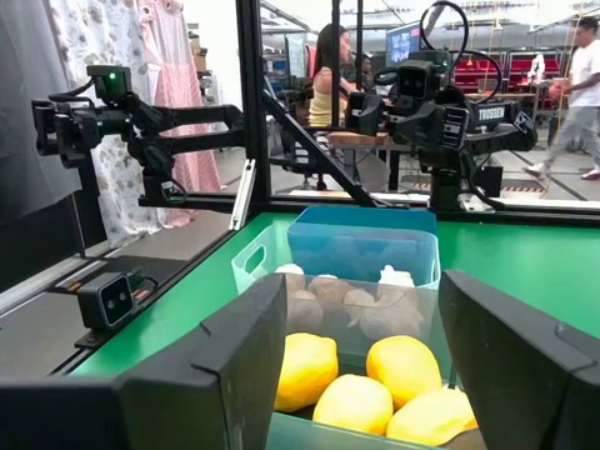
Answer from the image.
> Tell me the distance from the viewpoint to the spot at (x=561, y=308).
A: 0.09 m
B: 0.15 m
C: 0.27 m
D: 0.47 m
D
> Is the spot at (x=213, y=273) out past 0.3 m from the camera?
A: No
B: Yes
B
> what is distance of the spot at (x=380, y=121) to the camera
A: 0.20 m
B: 0.36 m
C: 0.62 m
C
